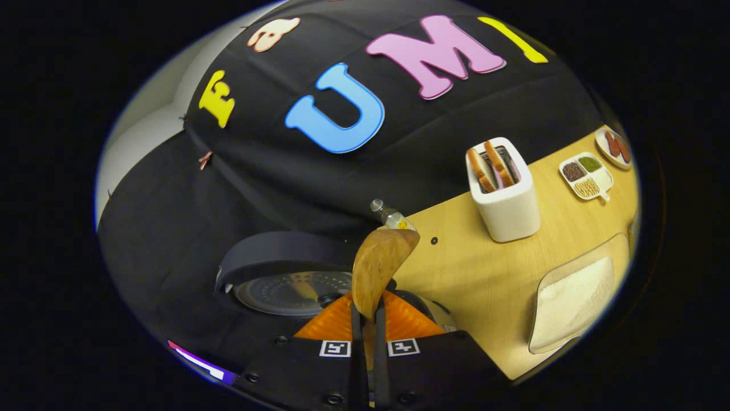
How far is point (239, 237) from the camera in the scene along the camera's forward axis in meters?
0.821

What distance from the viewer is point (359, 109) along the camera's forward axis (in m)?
0.498

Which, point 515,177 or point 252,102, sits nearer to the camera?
point 515,177

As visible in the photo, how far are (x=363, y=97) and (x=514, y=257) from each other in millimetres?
637

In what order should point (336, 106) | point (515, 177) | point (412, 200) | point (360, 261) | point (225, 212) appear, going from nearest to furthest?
point (360, 261)
point (515, 177)
point (336, 106)
point (412, 200)
point (225, 212)

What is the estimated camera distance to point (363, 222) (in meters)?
0.920

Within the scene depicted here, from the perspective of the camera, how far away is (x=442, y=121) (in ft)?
1.547

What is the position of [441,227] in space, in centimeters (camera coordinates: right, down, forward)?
(23.7, 6.1, 55.1)

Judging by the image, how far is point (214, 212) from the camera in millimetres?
771

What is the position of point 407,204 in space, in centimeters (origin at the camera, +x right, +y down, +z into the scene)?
(16.3, -3.0, 72.5)

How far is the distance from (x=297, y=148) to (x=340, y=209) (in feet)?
1.252

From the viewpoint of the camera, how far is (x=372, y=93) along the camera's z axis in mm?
451

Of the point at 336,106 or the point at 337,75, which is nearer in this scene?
the point at 337,75

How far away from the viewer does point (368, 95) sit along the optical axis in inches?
17.93

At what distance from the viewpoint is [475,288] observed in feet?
1.052

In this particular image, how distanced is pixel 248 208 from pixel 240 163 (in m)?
0.312

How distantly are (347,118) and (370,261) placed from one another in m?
0.568

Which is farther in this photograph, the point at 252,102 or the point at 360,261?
the point at 252,102

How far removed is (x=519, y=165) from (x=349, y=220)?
31.21 inches

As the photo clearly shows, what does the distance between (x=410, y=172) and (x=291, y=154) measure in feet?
1.703

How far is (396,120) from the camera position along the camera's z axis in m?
0.502

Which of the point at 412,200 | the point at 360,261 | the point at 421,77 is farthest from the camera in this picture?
the point at 412,200

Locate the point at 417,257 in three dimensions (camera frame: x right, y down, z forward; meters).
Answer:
(0.156, 0.165, 0.533)
